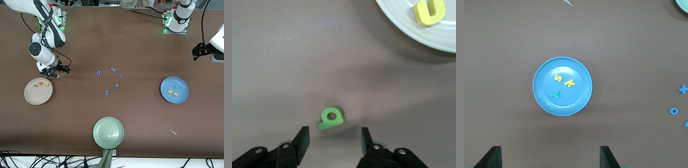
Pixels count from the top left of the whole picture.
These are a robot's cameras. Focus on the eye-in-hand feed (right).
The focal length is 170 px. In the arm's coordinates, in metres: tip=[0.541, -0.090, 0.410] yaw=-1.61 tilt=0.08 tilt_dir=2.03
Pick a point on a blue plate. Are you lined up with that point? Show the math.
Blue plate: at (540, 74)
Where the gripper would land: (567, 89)
Error right in the image ≈ -0.086 m
Error up in the image ≈ 0.056 m
Image right, in the arm's axes = (cos(yaw), sin(yaw)) = (cos(-1.61), sin(-1.61)) = (-0.039, -0.999)
Image up, in the arm's axes = (-sin(yaw), cos(yaw)) = (0.999, -0.039)
Move = error right × image right + error up × image up = -0.086 × (-0.039, -0.999) + 0.056 × (0.999, -0.039) = (0.059, 0.084) m
Target = tip + move = (0.541, -0.090) + (0.059, 0.084) = (0.600, -0.006) m
Length of the move = √(0.059² + 0.084²) = 0.103 m
Lined up (within 0.02 m)? 0.103 ≥ 0.02, so no
